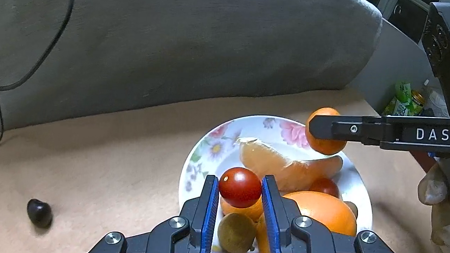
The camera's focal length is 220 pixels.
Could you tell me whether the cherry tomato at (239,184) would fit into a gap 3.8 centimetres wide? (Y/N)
Y
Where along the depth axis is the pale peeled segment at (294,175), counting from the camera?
Roughly 18.5 centimetres from the viewpoint.
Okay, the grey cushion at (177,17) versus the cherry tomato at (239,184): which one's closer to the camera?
The cherry tomato.
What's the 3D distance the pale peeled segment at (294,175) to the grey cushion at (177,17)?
approx 17.8 centimetres
